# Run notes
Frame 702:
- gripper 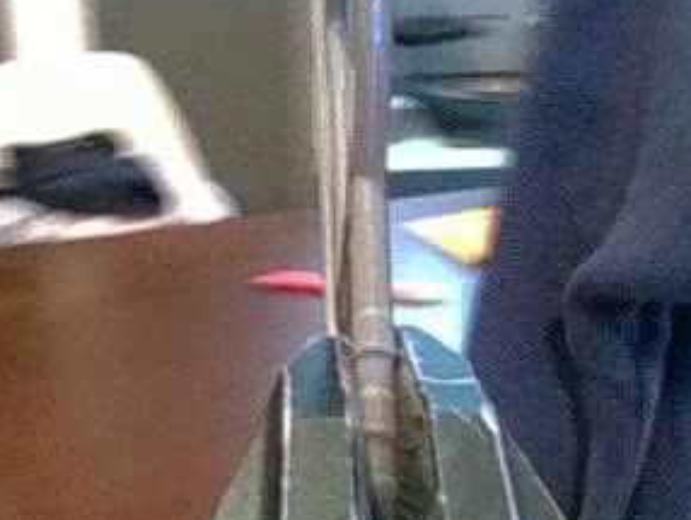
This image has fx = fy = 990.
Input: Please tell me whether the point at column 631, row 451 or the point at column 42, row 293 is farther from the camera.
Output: the point at column 42, row 293
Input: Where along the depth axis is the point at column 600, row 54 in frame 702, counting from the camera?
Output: 13.8 centimeters
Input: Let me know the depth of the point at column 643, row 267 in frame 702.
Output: 12.2 centimeters
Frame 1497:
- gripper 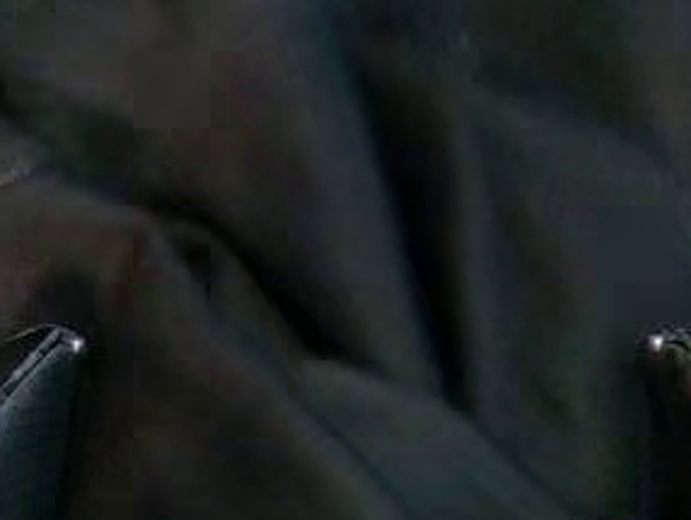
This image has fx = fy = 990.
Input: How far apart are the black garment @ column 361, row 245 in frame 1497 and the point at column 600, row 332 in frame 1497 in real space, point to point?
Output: 2.8 centimeters
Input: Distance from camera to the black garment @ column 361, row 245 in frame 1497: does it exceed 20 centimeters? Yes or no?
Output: no
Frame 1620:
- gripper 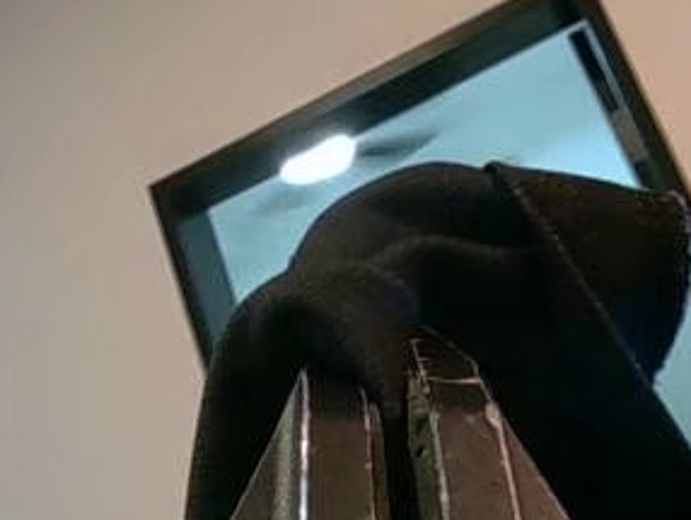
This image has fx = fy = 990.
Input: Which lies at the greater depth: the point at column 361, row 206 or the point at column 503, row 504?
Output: the point at column 361, row 206
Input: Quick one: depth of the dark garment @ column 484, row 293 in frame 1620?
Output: 11.5 centimeters
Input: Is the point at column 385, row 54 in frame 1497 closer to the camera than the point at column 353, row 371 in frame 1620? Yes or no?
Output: no
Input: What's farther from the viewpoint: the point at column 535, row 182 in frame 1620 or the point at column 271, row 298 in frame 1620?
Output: the point at column 535, row 182 in frame 1620
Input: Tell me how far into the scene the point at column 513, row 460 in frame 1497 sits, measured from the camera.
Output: 10.0 centimeters
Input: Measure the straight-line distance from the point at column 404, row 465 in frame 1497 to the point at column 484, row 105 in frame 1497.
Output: 4.4 centimeters
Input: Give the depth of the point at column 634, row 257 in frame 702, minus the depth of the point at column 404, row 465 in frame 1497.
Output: 2.4 centimeters
